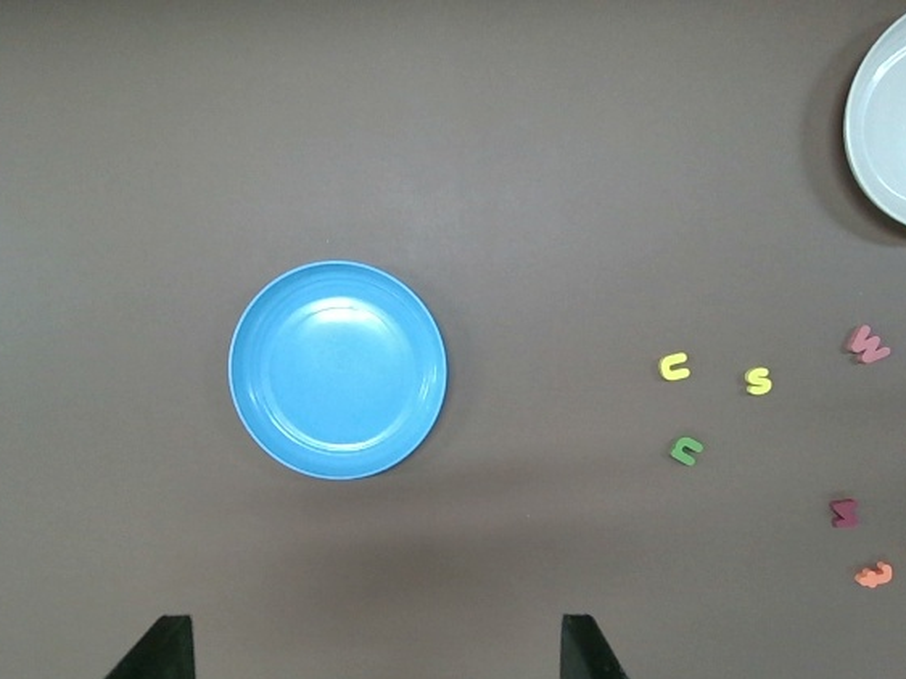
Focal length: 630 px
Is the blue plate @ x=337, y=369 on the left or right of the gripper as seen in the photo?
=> Left
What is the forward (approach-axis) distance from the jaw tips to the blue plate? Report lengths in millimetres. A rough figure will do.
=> 421 mm
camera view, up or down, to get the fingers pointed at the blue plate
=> Up
